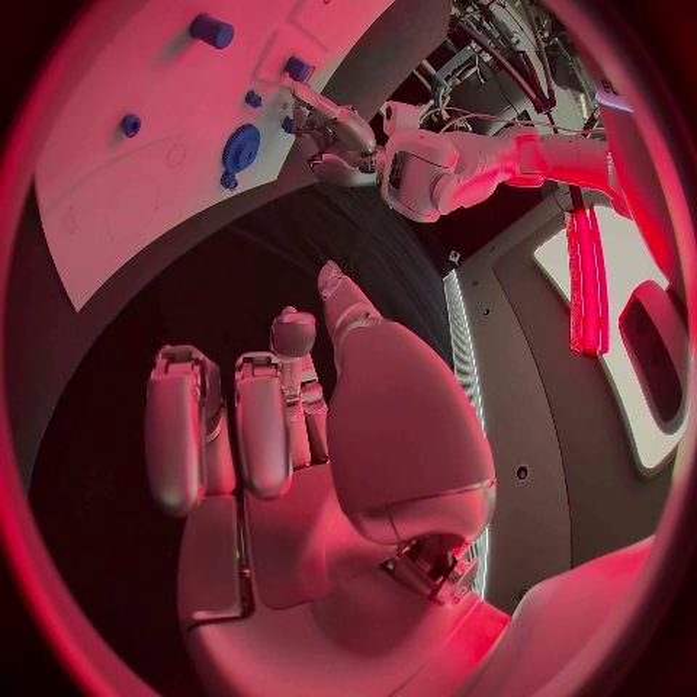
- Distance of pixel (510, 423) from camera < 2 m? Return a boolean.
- True
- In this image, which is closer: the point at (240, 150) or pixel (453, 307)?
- The point at (240, 150)
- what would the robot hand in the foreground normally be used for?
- gripping and handling objects
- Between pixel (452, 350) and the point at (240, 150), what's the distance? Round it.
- Roughly 2.2 m
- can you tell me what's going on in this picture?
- a robot hand is in the foreground under reddish light, while another robot arm reaches over a pale table with several small blue parts on it.
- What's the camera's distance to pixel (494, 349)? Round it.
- Roughly 1.5 m
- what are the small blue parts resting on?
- they're on the pale table.
